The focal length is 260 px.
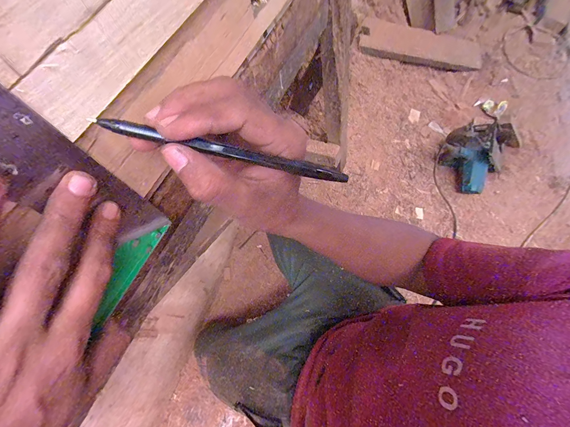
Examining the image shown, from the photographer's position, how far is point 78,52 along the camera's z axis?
0.432 feet

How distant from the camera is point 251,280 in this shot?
0.864m

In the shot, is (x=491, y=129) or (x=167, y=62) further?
(x=491, y=129)

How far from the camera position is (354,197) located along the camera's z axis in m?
0.978

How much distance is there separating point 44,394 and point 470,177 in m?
1.171

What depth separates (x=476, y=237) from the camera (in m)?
0.915

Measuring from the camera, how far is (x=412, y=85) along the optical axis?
1173 millimetres

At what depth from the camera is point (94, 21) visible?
13.3 centimetres

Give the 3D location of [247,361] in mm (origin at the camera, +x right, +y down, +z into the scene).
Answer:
(-85, 333, 585)

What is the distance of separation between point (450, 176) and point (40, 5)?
1.162 meters

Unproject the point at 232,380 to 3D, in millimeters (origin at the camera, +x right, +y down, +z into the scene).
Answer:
(-116, 368, 573)

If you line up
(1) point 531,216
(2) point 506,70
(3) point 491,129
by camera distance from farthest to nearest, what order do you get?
(2) point 506,70 → (1) point 531,216 → (3) point 491,129

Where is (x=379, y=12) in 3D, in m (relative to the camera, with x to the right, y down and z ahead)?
(0.417, -0.892, 1.149)

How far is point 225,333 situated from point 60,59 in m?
0.667

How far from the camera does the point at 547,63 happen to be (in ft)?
4.282

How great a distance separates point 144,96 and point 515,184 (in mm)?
1295

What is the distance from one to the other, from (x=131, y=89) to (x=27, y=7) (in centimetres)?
5.9

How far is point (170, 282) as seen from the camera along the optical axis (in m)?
0.329

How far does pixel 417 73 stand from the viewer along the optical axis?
3.817ft

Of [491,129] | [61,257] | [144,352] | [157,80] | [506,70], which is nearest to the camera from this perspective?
[61,257]

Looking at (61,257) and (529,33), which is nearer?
(61,257)

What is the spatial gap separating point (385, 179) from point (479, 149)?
0.319 meters

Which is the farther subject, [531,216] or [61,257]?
[531,216]
